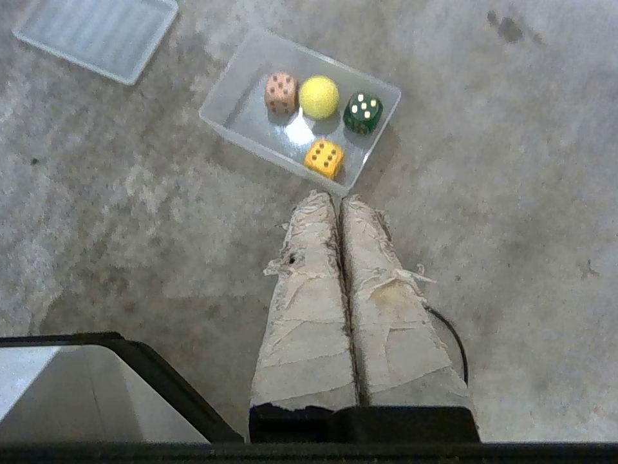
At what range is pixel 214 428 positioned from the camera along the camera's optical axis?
0.415m

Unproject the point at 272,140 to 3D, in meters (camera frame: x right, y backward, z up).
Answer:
(-0.062, -0.696, 0.154)

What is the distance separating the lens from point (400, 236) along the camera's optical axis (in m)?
0.657

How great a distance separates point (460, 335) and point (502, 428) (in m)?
0.140

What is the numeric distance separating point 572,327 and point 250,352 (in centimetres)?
48.9

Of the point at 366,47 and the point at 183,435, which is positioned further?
the point at 366,47

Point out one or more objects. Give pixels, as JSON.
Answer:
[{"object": "clear box", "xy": [234, 118]}]

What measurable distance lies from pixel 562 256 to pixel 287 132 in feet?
1.573

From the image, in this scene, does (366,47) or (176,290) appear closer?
(176,290)

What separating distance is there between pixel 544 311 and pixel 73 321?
73.6 centimetres

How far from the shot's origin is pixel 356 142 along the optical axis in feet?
2.254

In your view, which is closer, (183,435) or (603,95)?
(183,435)

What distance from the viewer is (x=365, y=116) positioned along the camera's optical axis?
640 millimetres

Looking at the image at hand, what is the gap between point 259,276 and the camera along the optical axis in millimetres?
653

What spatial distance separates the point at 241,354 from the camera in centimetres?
62.9

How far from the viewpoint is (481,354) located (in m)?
0.616

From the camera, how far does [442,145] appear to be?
2.245ft

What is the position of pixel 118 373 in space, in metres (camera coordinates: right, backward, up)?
(-0.184, -0.391, -0.136)
